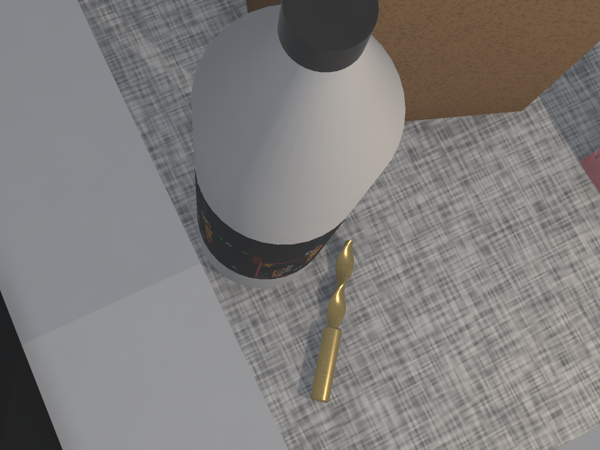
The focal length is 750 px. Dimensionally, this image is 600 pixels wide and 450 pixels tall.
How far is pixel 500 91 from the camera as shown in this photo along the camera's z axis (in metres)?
0.527

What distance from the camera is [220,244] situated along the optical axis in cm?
42.5

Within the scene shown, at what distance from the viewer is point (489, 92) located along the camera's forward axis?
0.525m

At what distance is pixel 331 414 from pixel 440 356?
3.42 inches

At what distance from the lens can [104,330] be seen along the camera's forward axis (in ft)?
4.059

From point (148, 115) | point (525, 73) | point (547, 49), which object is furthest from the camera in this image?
point (148, 115)

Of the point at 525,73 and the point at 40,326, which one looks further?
the point at 40,326

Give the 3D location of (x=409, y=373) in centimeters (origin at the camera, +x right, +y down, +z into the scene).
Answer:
(7.6, 10.3, 52.1)

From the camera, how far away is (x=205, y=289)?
4.172ft

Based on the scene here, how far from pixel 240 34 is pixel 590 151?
15.10 inches

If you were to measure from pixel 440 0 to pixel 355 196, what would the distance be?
13.4 centimetres

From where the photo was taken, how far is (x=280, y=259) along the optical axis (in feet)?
1.350

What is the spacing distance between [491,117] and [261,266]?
0.788ft

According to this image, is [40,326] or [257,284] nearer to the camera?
[257,284]

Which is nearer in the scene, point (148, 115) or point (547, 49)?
point (547, 49)

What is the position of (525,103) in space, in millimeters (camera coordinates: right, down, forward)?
(168, -91, 558)

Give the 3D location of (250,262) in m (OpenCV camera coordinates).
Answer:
(-0.029, 0.022, 0.432)

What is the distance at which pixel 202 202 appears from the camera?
0.385m

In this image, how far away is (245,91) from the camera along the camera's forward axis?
0.268 m

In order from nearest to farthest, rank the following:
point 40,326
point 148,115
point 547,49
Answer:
point 547,49 < point 148,115 < point 40,326

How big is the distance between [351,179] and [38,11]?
1216 mm

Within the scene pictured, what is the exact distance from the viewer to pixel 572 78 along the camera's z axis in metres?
0.587

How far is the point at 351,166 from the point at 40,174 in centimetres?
109.9
